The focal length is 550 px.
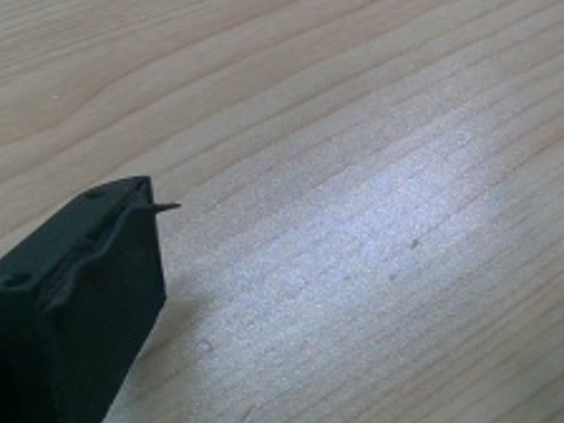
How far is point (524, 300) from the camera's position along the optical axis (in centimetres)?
11.4

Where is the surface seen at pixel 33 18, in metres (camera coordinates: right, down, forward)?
(-0.064, -0.050, 0.149)

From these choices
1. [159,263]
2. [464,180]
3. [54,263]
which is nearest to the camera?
[54,263]

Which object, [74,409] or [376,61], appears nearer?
[74,409]

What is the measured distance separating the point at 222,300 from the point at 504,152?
0.253 ft

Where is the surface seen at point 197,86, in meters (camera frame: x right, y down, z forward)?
(-0.020, -0.031, 0.139)

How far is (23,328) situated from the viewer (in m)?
0.069

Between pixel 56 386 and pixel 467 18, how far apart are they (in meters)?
0.138

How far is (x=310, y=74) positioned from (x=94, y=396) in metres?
0.094

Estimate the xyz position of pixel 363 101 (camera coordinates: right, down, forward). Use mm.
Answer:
(21, -28, 138)

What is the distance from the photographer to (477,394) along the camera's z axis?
105mm

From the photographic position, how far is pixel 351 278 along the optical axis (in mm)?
116

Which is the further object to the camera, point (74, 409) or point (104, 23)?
point (104, 23)

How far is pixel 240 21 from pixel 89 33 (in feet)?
0.128

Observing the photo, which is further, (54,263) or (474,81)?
(474,81)

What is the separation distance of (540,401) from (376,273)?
0.137ft

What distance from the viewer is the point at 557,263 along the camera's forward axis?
0.386 feet

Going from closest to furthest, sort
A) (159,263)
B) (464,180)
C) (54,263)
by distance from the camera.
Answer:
(54,263), (159,263), (464,180)

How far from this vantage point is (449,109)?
13.7cm

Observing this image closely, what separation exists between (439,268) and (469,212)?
0.016m

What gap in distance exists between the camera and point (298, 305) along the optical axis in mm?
114

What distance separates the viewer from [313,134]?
5.24 inches

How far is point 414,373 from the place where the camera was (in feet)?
0.351
